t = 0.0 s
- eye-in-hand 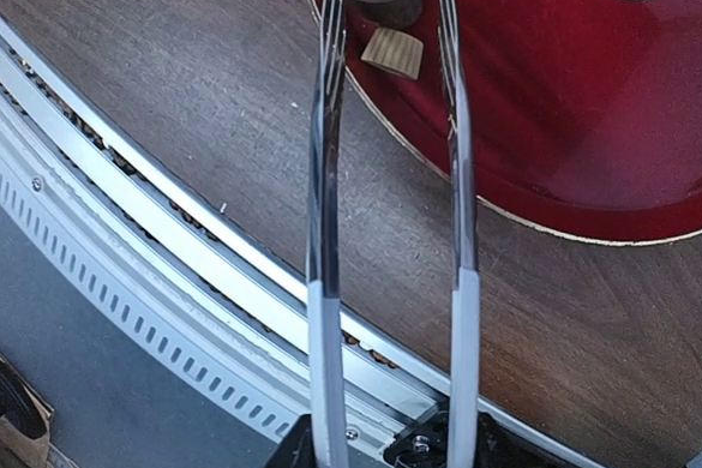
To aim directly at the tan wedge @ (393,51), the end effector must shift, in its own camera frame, up.
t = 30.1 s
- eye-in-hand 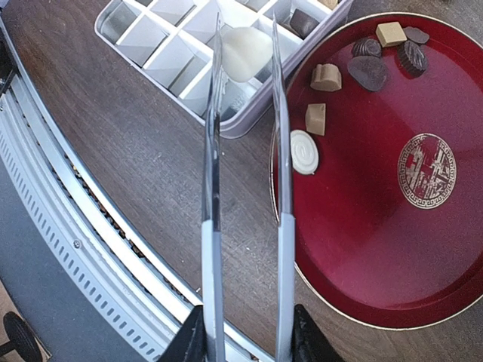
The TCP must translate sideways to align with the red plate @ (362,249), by 10 cm right.
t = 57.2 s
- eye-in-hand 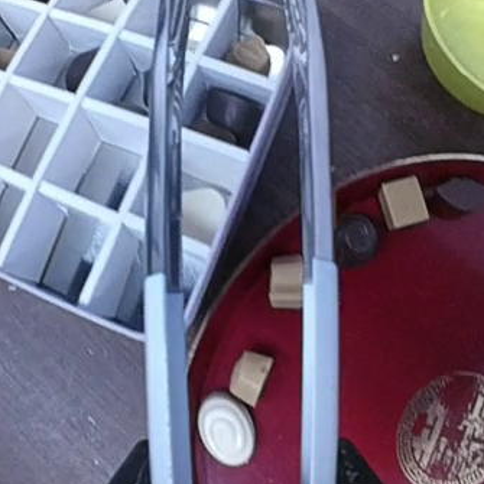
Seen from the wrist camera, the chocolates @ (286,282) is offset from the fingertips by 2 cm right.
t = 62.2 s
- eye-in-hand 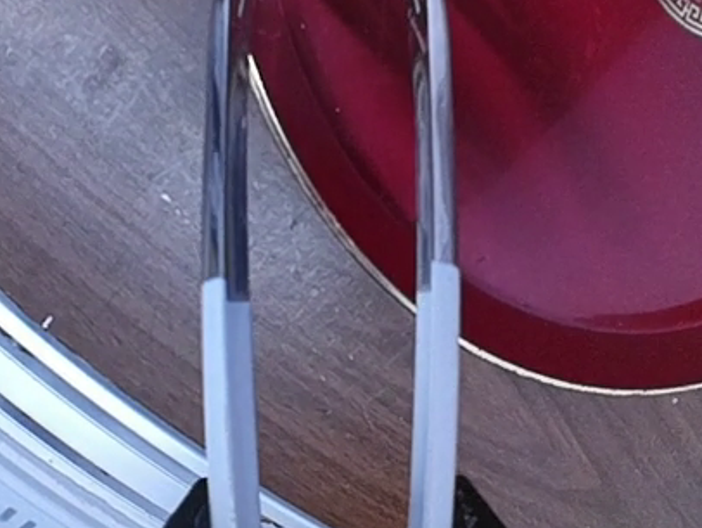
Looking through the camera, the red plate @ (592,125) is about 16 cm away.
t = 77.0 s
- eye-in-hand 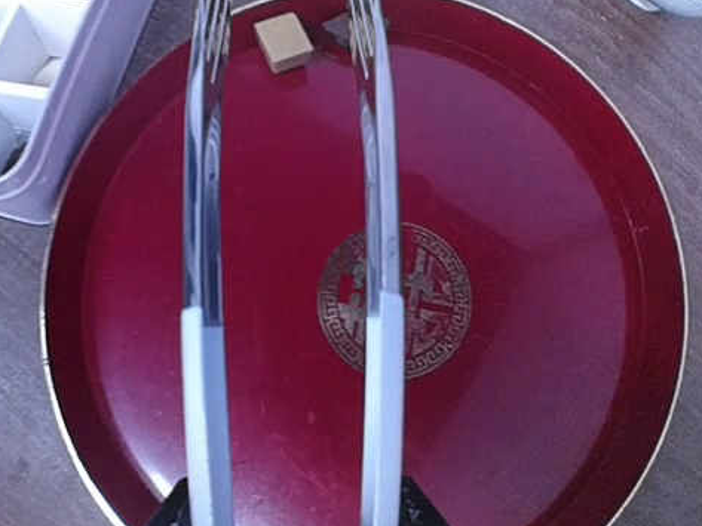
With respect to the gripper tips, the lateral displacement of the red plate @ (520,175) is 11 cm right.
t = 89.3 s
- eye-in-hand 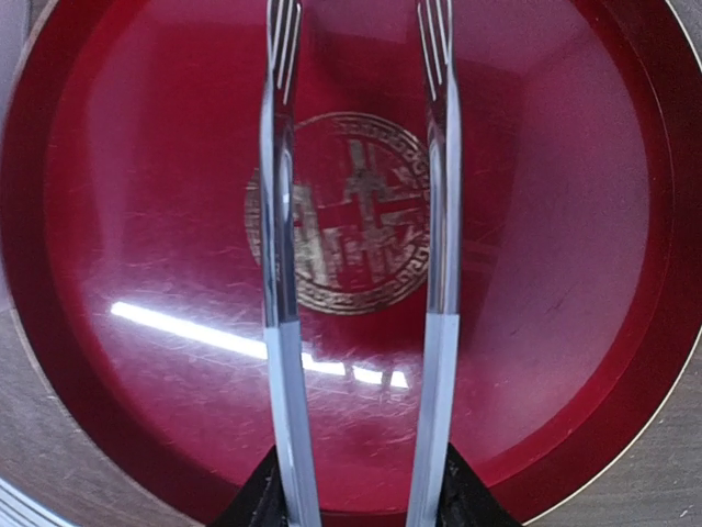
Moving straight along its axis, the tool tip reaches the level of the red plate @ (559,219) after 6 cm.
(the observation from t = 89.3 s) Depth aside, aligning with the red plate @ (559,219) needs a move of 7 cm right and 5 cm up.
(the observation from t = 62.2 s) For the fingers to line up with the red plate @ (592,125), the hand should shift 8 cm right.
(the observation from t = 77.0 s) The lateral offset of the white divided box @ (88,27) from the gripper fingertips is 9 cm left.
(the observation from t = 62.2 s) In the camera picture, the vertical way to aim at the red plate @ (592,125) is up.
